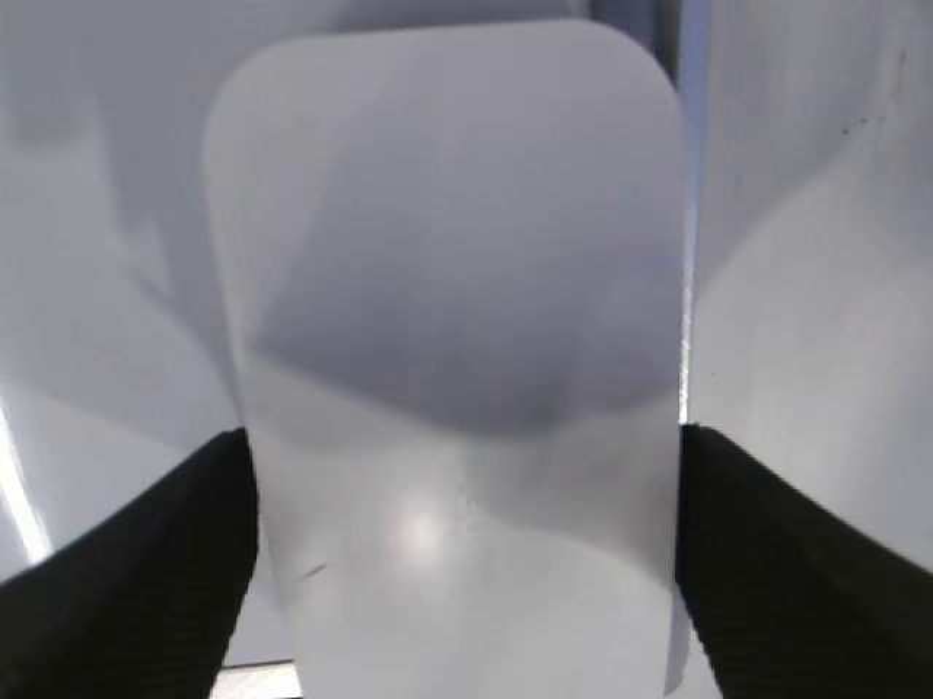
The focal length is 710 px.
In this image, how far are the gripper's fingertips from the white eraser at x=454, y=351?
I'd put it at 30 mm.
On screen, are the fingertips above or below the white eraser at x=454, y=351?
The fingertips appear below the white eraser at x=454, y=351 in the picture.
